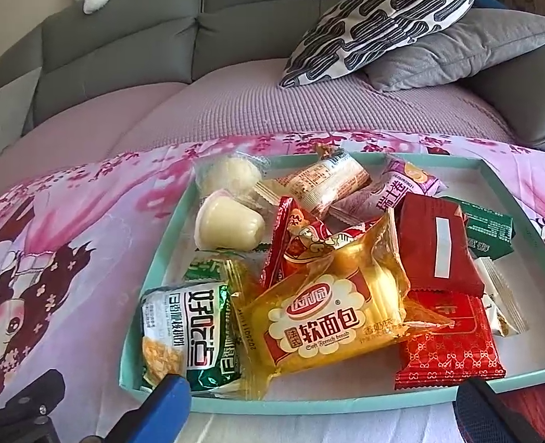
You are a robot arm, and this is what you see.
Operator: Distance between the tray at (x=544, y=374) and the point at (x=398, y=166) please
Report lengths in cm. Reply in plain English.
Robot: Looks like 19.6 cm.
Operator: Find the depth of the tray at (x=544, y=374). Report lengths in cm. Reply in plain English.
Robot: Close to 11.0 cm.
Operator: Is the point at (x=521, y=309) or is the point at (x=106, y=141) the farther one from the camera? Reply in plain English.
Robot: It would be the point at (x=106, y=141).
